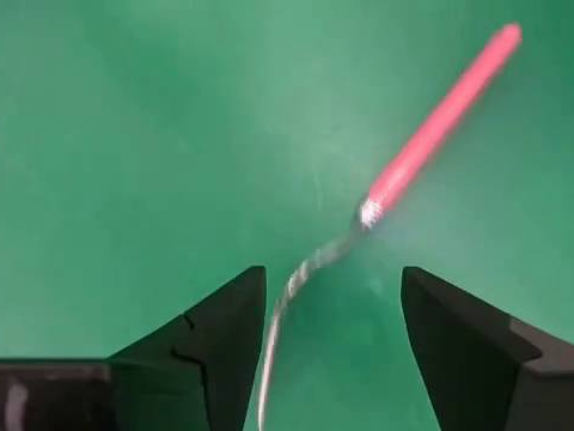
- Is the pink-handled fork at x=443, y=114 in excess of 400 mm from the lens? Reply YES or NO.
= NO.
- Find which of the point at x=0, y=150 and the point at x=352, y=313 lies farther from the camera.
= point at x=0, y=150
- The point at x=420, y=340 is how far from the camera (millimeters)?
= 92
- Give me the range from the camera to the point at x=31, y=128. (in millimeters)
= 202
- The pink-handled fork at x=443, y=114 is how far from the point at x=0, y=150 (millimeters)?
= 218
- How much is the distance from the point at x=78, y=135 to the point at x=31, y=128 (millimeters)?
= 27
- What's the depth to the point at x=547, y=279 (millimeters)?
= 161
